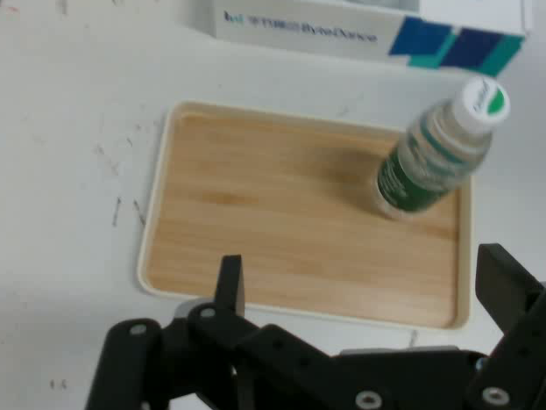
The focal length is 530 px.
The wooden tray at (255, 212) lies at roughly 0.50 m from the camera.
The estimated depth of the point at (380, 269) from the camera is 0.50 m.
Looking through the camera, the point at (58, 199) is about 0.49 m away.
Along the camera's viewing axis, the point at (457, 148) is 0.39 m out.
